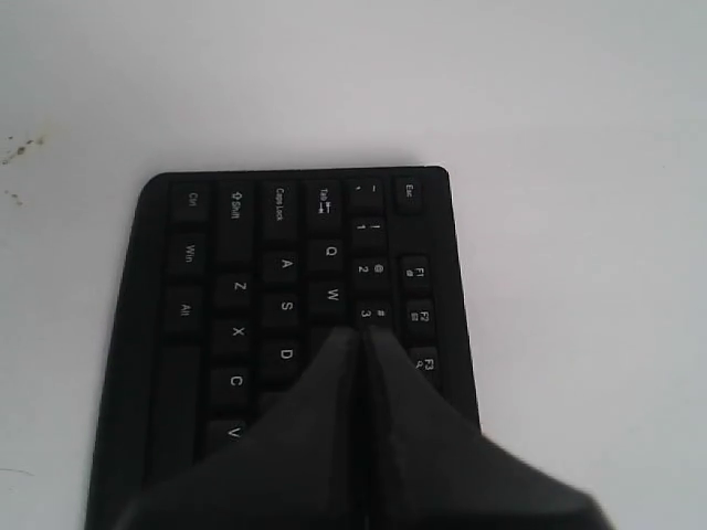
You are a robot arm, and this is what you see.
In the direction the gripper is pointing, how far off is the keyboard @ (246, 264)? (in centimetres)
10.7
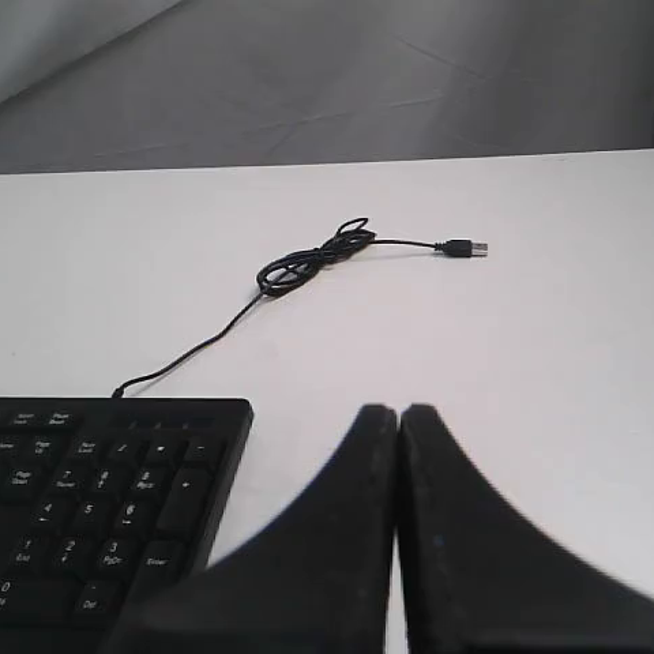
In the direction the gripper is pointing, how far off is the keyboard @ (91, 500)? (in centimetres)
15.8
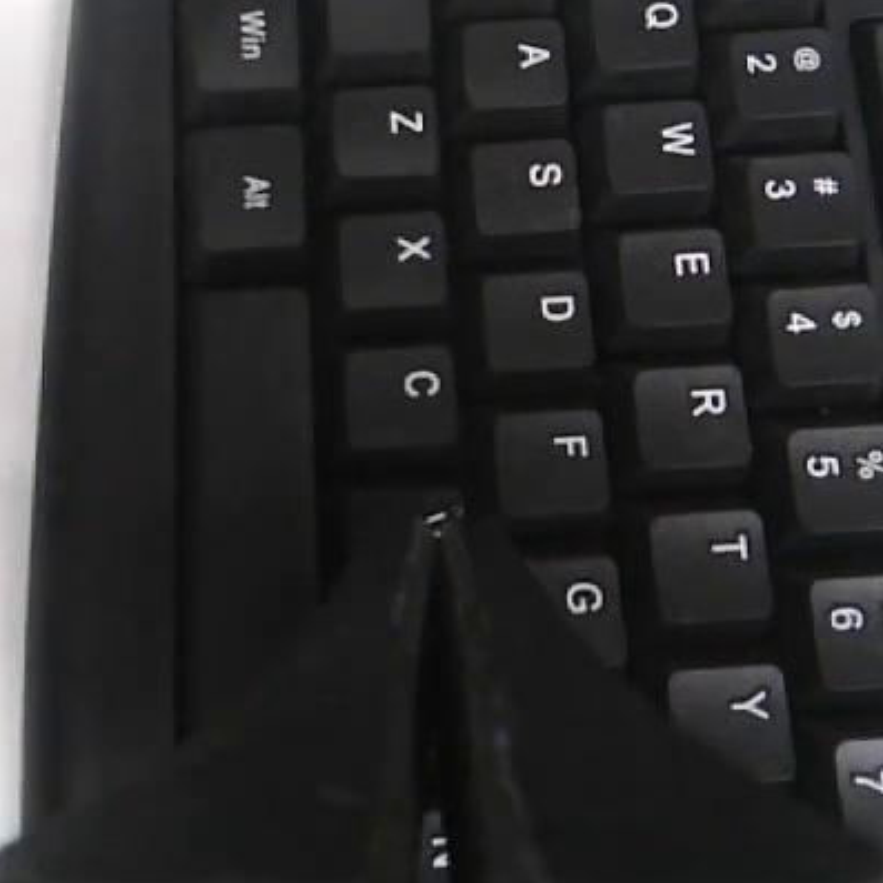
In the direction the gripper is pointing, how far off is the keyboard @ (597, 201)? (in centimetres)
4.8
